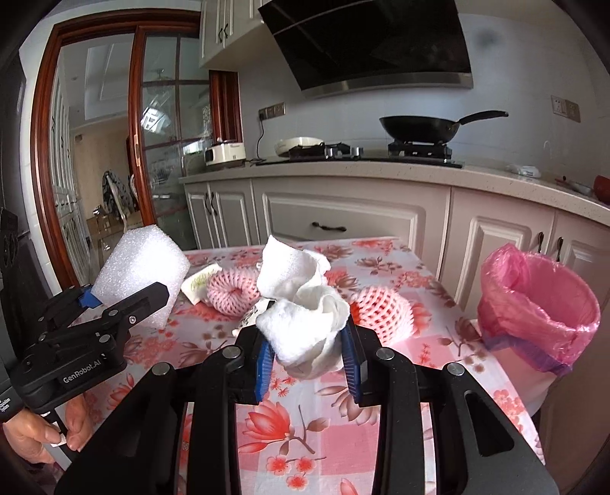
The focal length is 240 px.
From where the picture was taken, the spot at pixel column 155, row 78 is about 42.6 in away.
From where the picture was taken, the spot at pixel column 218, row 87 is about 57.3 in away.
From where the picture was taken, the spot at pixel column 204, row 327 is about 13.2 in away.
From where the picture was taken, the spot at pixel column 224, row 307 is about 13.7 in away.
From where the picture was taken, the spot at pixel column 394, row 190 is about 22.7 in away.
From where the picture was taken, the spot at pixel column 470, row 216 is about 18.5 in away.
